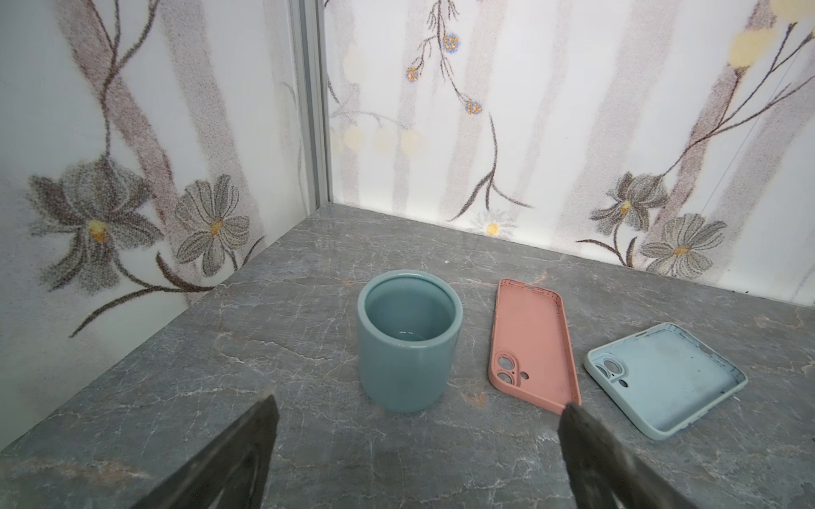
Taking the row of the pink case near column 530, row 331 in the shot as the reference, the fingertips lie below it.
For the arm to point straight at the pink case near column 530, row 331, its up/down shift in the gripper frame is 12 cm down.
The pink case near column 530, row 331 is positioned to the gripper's right.
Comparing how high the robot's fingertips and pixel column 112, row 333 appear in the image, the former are lower.
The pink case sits 30 cm from the camera.
